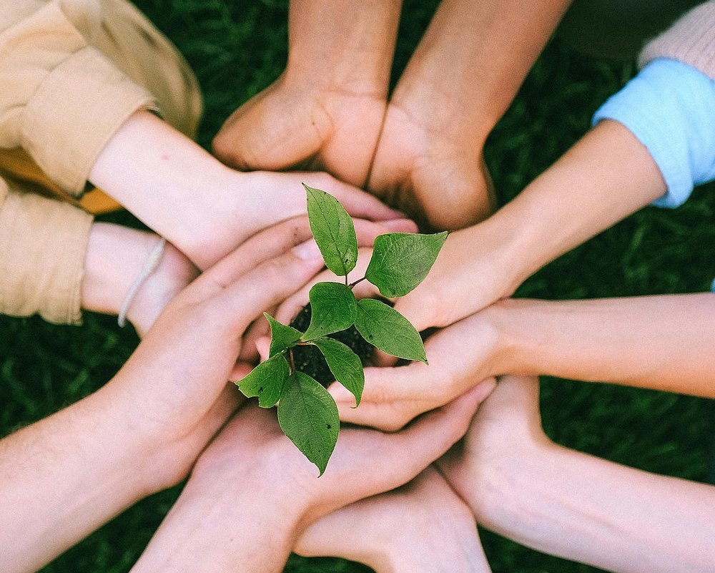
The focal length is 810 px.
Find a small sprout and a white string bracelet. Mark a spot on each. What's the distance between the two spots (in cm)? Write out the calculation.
Small sprout: pixel (334, 317), depth ≈ 36.7 cm
White string bracelet: pixel (141, 280), depth ≈ 57.1 cm
Difference in the image plane ≈ 14.3 cm
Depth difference = 57.1 - 36.7 = 20.4 cm
Total distance = √(difference in the image plane² + depth difference²) = √(14.3² + 20.4²) = 24.9 cm
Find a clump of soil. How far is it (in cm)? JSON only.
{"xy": [314, 355], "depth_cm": 47.6}
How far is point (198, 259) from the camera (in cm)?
57.1
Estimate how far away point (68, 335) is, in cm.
70.2
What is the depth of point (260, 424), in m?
0.541
